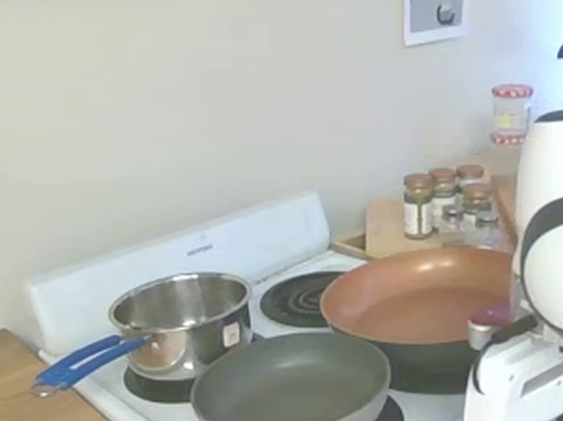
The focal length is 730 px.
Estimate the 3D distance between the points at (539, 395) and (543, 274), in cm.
17.7
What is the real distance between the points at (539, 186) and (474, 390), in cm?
16.6
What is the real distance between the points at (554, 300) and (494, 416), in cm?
15.1
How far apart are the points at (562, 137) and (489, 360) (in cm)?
17.4
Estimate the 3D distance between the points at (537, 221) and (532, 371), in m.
0.161
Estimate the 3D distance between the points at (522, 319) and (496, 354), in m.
0.040
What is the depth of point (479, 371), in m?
0.560
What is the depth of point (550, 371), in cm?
59.6
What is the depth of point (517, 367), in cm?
56.2
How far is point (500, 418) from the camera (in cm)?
56.7
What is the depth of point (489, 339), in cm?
56.0
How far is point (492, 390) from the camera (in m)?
0.561
